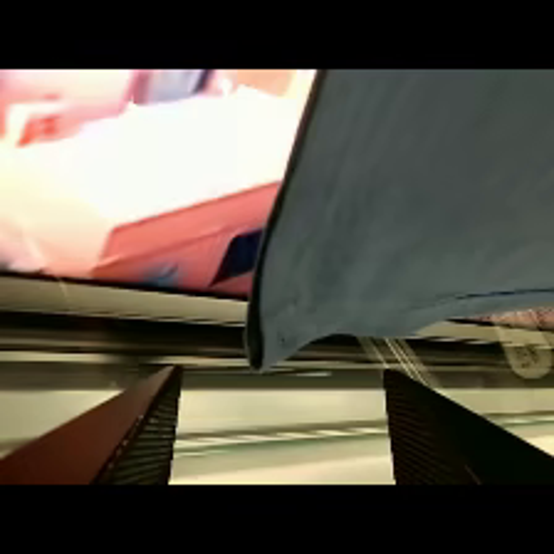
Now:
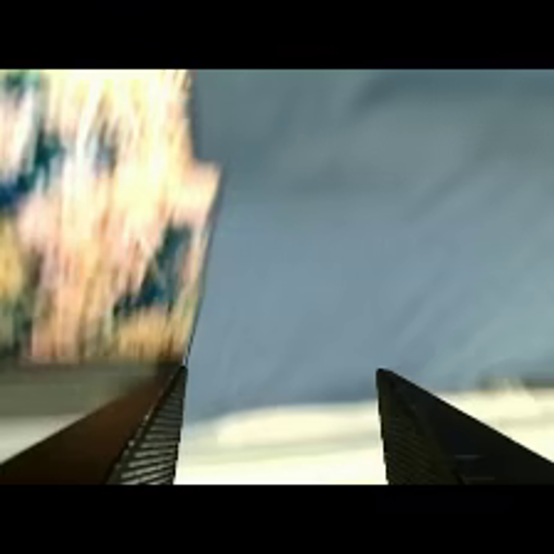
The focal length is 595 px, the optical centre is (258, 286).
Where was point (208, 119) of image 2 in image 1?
out of view
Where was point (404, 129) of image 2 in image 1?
out of view
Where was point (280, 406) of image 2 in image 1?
[213, 387]
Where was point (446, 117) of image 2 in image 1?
out of view
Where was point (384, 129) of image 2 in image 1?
out of view
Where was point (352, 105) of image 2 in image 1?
out of view
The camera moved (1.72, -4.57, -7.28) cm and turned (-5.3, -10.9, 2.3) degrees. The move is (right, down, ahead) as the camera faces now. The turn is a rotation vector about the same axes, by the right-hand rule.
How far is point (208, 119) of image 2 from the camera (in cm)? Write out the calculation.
Same point in image 1: out of view, so can't triangulate
Depth by eye ~ 18.6 cm
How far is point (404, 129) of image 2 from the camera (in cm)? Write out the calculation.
Same point in image 1: out of view, so can't triangulate
Depth by eye ~ 21.3 cm
